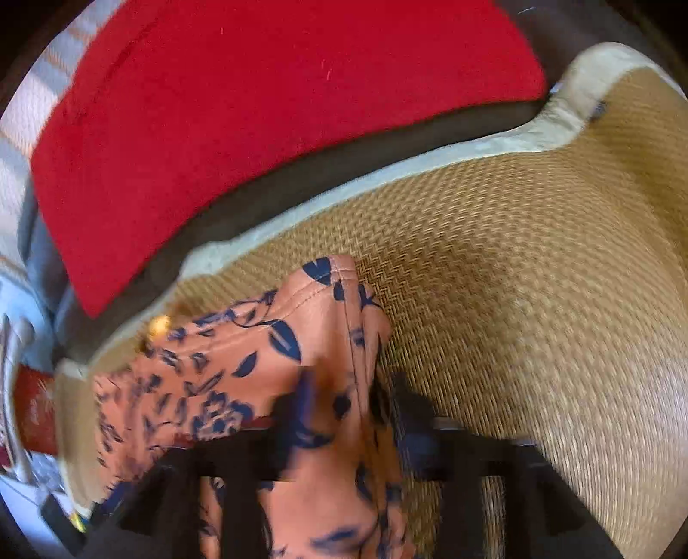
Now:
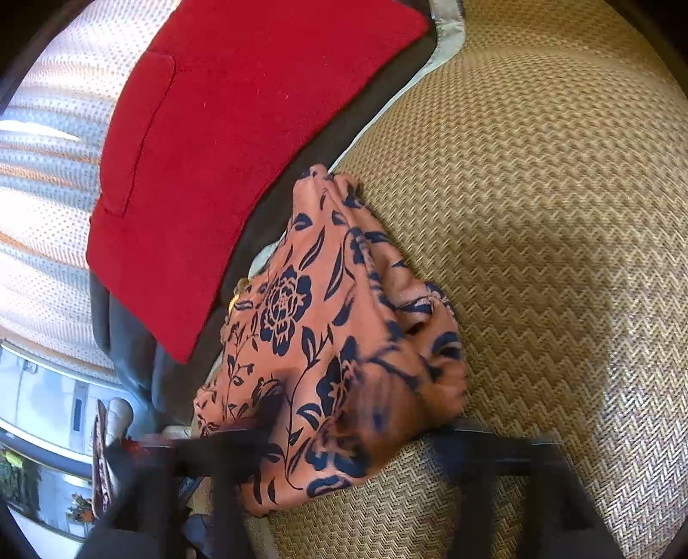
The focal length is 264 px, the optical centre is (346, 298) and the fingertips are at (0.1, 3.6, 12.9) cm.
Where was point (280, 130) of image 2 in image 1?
[291, 123]
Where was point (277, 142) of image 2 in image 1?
[280, 137]
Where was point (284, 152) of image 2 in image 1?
[281, 151]
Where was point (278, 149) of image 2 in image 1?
[276, 146]
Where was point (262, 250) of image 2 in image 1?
[206, 244]
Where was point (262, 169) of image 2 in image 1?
[246, 160]
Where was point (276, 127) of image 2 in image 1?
[292, 116]
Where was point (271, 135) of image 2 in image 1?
[279, 122]
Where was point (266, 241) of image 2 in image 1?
[214, 235]
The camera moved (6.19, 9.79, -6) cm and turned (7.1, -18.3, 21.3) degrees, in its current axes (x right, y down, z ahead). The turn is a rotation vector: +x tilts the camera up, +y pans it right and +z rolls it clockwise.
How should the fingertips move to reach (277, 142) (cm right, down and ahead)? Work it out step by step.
In image 1: (280, 137)
Lens distortion: too large to triangulate
Depth: about 25.4 cm
Right of the camera: about -7.8 cm
Down from the camera: about -17.6 cm
Offset = (right, down, depth) - fingertips = (-7.8, -17.6, 25.4) - (0.1, 3.6, 12.9) = (-7.9, -21.2, 12.5) cm
Is that point where the fingertips would close? no
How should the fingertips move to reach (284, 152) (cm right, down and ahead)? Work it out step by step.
In image 1: (281, 151)
Lens distortion: too large to triangulate
Depth: about 26.0 cm
Right of the camera: about -7.0 cm
Down from the camera: about -16.6 cm
Offset = (right, down, depth) - fingertips = (-7.0, -16.6, 26.0) - (0.1, 3.6, 12.9) = (-7.1, -20.2, 13.1) cm
Is that point where the fingertips would close? no
